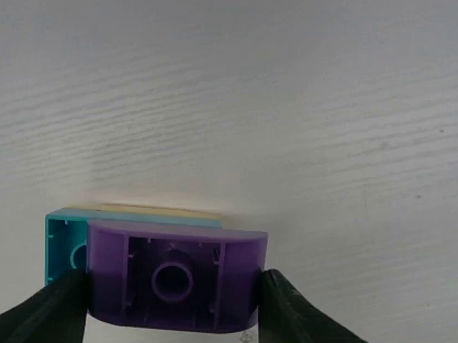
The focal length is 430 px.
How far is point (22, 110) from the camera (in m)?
0.187
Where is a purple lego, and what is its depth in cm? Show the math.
Position in the image: (168, 277)
Opposite edges: (88, 270), (255, 283)
Apparent span = sqrt((255 - 88)^2 + (283 - 270)^2) = 168 px
Physical span: about 5.2 cm
Distance = focal length * physical span / apparent span = 430 * 5.2 / 168 = 13.3 cm
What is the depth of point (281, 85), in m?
0.176
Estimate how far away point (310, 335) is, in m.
0.090
